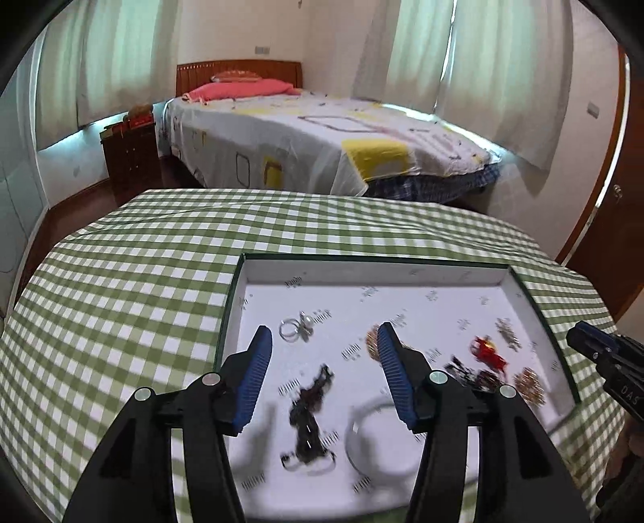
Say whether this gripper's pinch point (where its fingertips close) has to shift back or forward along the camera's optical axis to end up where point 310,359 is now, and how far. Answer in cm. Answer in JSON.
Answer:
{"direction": "forward", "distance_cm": 5.7}

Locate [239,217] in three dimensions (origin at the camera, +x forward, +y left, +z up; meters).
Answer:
(0.320, 0.118, 0.071)

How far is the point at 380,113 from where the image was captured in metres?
1.12

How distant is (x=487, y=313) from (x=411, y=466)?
19.4 centimetres

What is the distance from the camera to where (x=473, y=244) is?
1.148 feet

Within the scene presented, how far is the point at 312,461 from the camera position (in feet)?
0.42

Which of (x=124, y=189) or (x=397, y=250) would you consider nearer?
(x=397, y=250)

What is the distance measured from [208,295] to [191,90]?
2.27 meters

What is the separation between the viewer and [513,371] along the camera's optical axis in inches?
7.28

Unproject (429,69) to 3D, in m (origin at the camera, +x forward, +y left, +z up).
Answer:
(1.175, -0.715, 1.379)

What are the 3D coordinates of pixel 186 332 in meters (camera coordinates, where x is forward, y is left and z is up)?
(0.188, 0.122, -0.056)

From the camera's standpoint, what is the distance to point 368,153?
1.532 feet

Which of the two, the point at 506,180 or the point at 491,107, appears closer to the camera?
the point at 491,107

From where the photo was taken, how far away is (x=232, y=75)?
145.2cm

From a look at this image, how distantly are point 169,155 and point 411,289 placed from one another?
2353 millimetres

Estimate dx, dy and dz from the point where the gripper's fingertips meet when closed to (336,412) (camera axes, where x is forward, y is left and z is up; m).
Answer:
(0.026, -0.008, -0.069)

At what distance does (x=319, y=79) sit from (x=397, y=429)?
9.051ft

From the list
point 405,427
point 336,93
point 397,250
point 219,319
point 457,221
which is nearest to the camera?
point 405,427

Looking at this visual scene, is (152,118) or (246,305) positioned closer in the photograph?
(246,305)

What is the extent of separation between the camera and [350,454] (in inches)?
5.16

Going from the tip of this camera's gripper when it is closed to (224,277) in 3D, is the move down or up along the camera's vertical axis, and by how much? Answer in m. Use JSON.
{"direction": "up", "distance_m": 0.026}

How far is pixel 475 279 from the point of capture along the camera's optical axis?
0.881 ft

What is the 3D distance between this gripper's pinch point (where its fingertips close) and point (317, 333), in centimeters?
7.8

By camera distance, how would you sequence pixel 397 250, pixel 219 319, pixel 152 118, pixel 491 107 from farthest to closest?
1. pixel 152 118
2. pixel 491 107
3. pixel 397 250
4. pixel 219 319

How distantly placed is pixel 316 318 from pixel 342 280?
5.1 centimetres

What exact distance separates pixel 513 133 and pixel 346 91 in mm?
1504

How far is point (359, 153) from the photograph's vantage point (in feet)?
1.48
